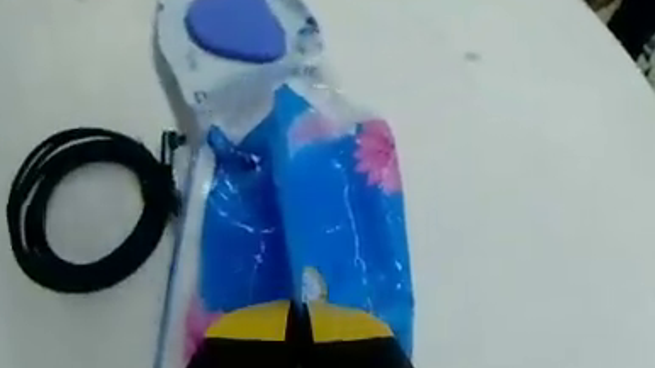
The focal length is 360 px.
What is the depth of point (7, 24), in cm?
26.0
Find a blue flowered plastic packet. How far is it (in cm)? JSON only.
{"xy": [302, 216], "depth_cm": 13.2}
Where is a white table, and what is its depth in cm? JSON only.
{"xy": [543, 168], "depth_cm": 27.6}
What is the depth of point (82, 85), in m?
0.239
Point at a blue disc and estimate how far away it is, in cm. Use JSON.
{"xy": [231, 29], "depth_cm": 27.0}
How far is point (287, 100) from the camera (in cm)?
16.2
